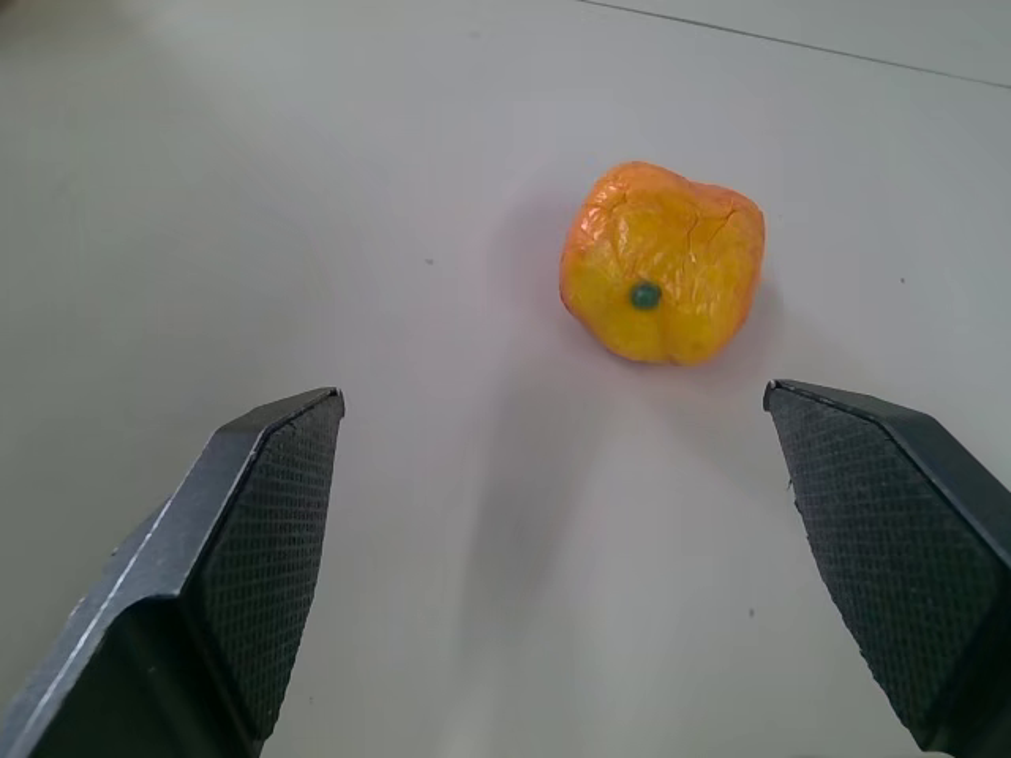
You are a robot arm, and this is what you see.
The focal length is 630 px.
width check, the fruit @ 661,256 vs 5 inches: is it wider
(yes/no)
no

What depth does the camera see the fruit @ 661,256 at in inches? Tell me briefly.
From where the picture was taken, the fruit @ 661,256 is about 6.3 inches away.

